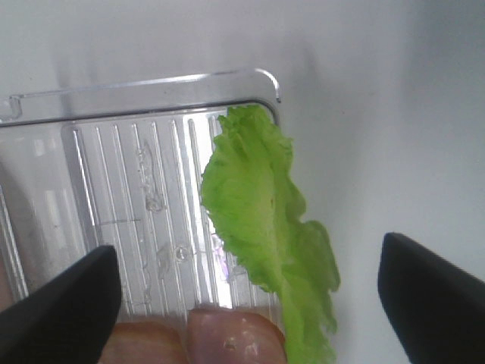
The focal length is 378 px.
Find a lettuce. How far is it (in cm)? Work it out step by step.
Pixel: (262, 228)
Edge pixels: (233, 255), (318, 221)
Size in the image = √((318 - 233)² + (255 - 221)²) = 92 px
Physical size ≈ 5.1 cm
Depth = focal length × physical size / size in the image = 378 × 5.1 / 92 = 21.0 cm
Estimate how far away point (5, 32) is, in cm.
20.4
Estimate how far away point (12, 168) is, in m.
0.22
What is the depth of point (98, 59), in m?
0.20
